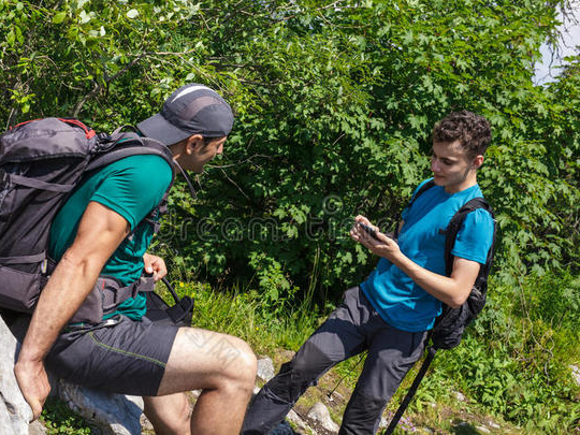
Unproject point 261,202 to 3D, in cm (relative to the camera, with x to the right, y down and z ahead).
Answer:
(-35, -18, 653)

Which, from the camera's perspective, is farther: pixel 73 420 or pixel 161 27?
pixel 161 27

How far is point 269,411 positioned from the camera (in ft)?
9.30

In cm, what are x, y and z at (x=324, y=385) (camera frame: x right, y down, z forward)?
(30, 144, 460)

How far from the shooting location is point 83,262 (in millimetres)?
1663

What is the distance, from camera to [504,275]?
19.3ft

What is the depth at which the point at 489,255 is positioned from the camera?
279 cm

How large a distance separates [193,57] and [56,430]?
3.49 metres

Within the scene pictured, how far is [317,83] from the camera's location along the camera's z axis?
535 cm

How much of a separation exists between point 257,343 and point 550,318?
4202 millimetres

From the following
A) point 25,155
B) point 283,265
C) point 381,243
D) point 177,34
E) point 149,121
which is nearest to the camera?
point 25,155

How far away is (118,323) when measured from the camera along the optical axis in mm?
1904

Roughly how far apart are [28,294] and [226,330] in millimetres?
2980

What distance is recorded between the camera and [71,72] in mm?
4425

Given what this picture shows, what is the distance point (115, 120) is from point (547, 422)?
5026 millimetres

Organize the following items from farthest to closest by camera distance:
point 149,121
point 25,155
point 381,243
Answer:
point 381,243, point 149,121, point 25,155

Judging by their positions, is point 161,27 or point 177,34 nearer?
point 161,27

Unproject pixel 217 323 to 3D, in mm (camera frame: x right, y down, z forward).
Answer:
(-629, 922, 4630)

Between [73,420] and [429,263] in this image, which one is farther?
[429,263]

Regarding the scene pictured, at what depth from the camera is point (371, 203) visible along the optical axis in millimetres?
6296

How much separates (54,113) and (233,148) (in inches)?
74.7

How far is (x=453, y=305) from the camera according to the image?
2.70 meters

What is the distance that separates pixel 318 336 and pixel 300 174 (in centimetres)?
323
